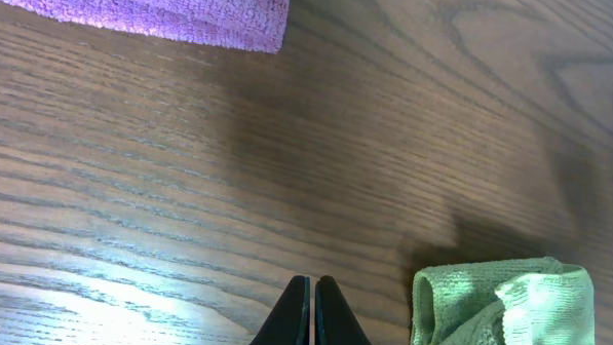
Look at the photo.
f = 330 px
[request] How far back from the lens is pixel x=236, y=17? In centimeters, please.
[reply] 18.4
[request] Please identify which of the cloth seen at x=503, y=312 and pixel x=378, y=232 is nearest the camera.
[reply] cloth seen at x=503, y=312
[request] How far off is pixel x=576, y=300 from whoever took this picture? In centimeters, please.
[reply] 22.4
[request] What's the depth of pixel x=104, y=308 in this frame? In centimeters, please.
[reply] 18.5
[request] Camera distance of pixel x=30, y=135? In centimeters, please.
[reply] 17.7
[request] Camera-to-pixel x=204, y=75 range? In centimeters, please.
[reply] 20.3
